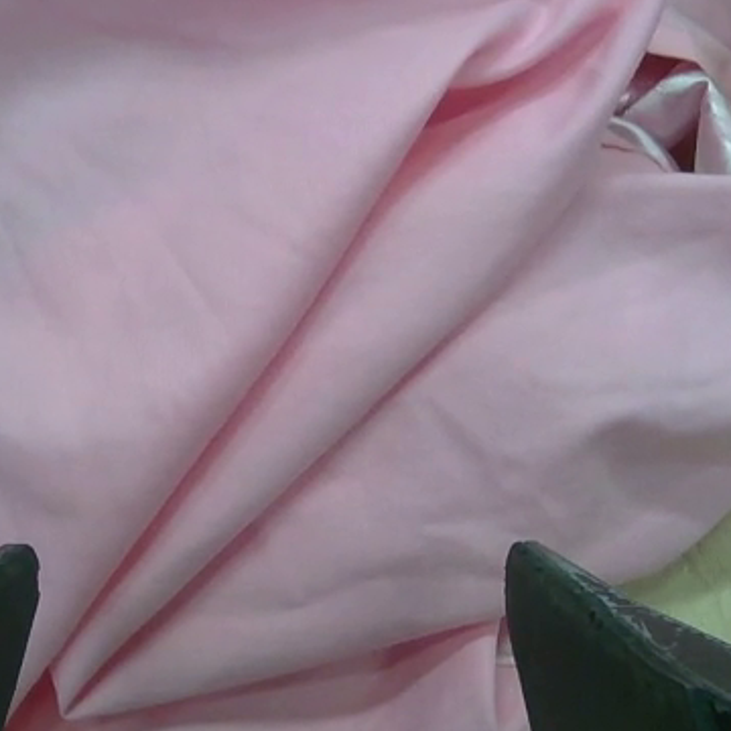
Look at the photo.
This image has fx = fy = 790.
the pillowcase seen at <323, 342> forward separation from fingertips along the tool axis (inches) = 1.9
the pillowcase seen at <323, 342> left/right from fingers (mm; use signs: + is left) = -11
